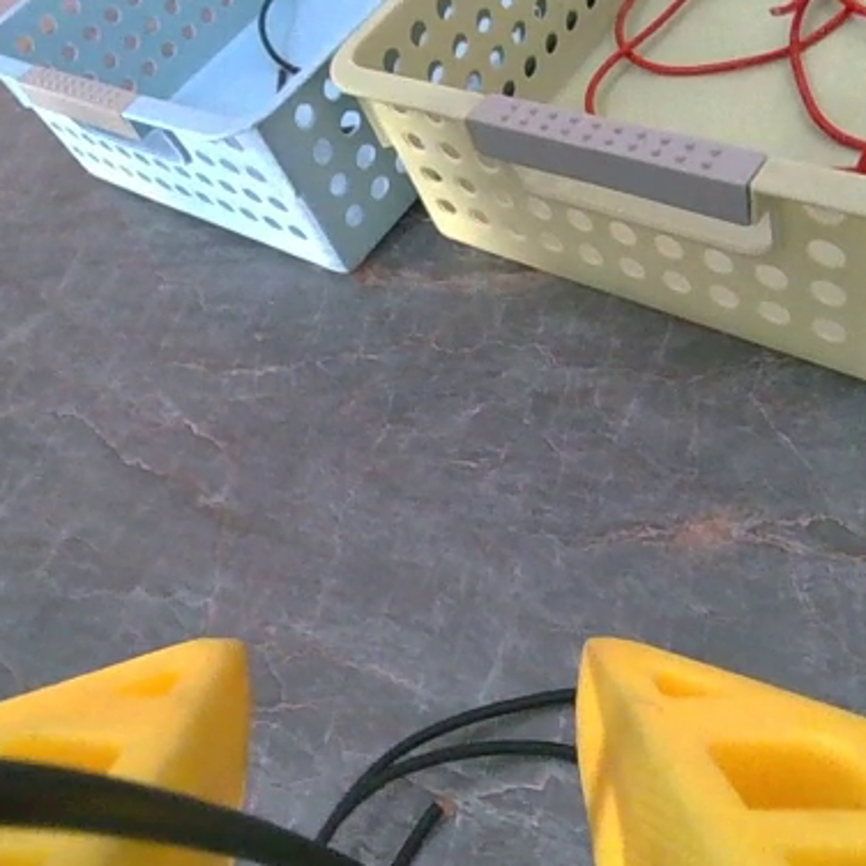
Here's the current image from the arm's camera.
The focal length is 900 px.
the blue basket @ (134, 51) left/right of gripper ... left
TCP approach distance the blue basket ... 401 mm
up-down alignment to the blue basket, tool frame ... 7 mm up
